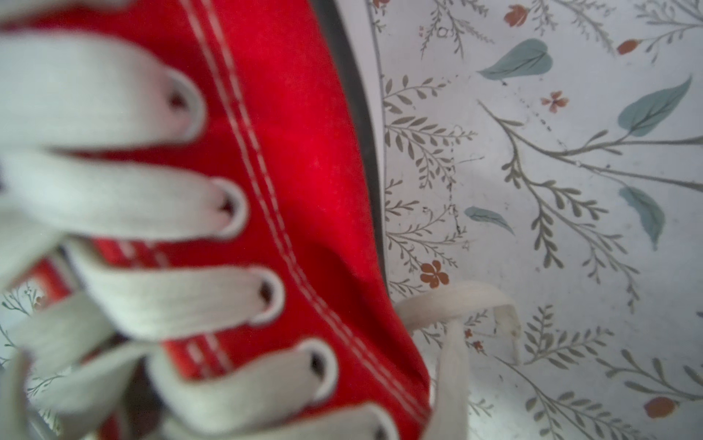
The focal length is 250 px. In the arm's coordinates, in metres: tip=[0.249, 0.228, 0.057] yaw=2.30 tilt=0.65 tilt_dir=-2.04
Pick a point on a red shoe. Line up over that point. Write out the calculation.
Red shoe: pixel (225, 142)
Spot straight below the gripper: (371, 324)
Gap right in the picture: about -0.012 m
Gap up in the picture: about 0.058 m
Picture right, in the arm's axes = (cos(yaw), sin(yaw)) = (cos(2.30), sin(2.30)) = (-0.666, 0.746)
Picture up, in the arm's axes = (-sin(yaw), cos(yaw)) = (-0.746, -0.666)
Move = gap right * picture right + gap up * picture up = -0.012 * (-0.666, 0.746) + 0.058 * (-0.746, -0.666) = (-0.035, -0.048) m
Goal = tip + move = (0.249, 0.228) + (-0.035, -0.048) = (0.214, 0.180) m
Length of the move = sqrt((-0.035)^2 + (-0.048)^2) = 0.059 m
Lined up already (within 0.02 m)? 0.059 >= 0.02, so no
